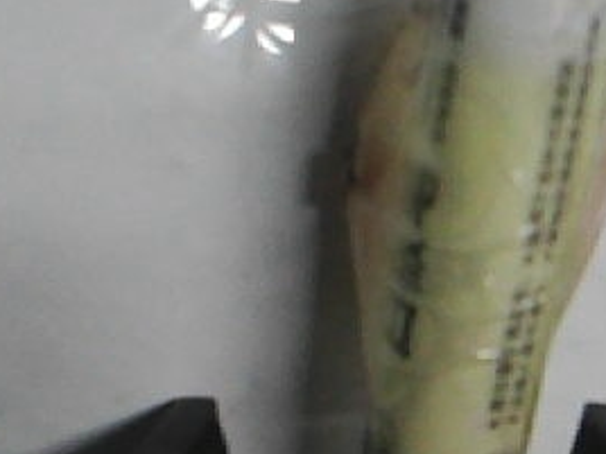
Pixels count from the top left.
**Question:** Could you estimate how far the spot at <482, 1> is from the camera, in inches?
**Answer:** Approximately 3.6 inches.

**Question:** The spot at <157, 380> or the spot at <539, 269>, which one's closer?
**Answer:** The spot at <539, 269>.

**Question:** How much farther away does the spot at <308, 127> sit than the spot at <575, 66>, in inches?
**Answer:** Approximately 1.0 inches.

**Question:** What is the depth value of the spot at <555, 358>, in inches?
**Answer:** Approximately 5.5 inches.

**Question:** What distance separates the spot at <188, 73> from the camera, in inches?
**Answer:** Approximately 4.5 inches.

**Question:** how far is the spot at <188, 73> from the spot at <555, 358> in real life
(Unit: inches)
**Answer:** Approximately 2.4 inches.

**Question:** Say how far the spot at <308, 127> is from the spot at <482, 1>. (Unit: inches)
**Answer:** Approximately 1.3 inches.

